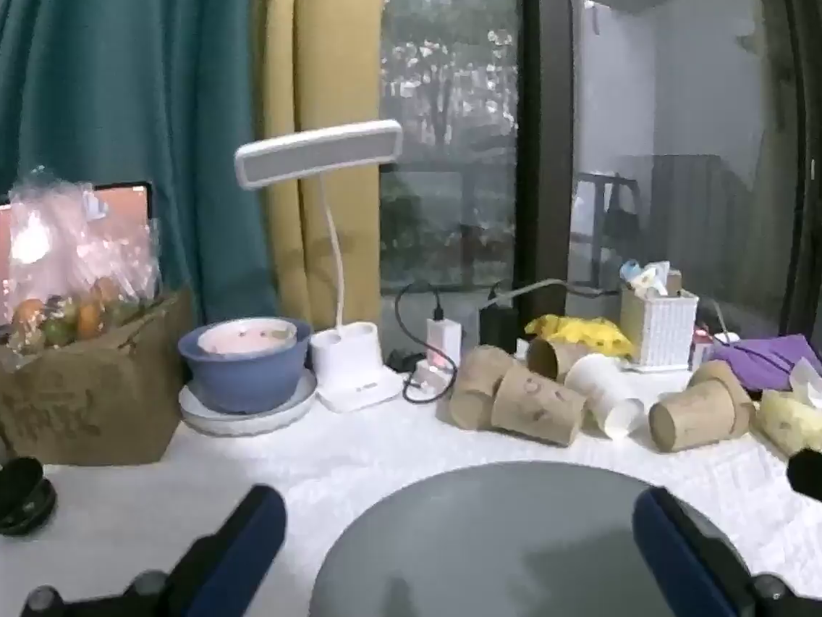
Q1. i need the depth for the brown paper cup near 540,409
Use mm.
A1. ~438mm.

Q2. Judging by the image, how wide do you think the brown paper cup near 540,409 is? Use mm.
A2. ~62mm.

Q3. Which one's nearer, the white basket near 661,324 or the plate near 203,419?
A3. The plate.

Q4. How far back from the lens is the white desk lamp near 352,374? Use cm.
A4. ~55.0cm.

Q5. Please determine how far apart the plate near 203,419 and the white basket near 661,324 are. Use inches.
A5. ~24.3in.

